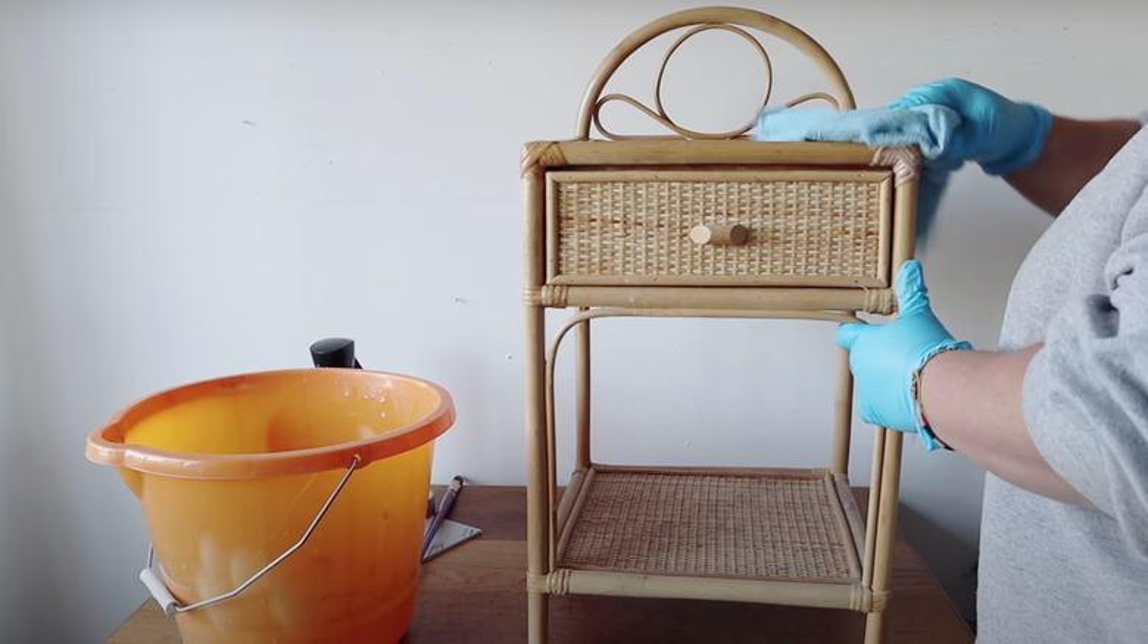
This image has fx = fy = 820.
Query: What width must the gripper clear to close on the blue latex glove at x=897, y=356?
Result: 4.2 inches
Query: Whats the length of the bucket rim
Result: 12.3 inches
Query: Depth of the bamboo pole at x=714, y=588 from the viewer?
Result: 29.6 inches
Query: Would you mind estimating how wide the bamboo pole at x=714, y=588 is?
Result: 0.7 inches
